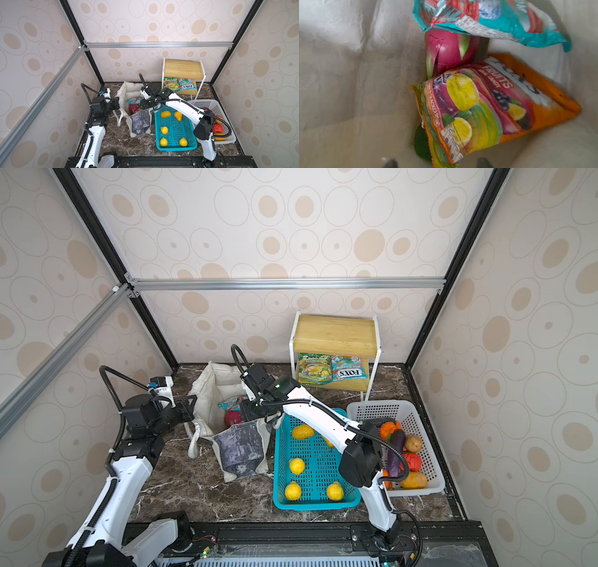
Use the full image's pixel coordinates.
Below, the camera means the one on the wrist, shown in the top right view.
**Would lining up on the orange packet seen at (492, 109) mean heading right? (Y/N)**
Y

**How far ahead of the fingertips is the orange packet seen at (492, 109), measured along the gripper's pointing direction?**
6 cm

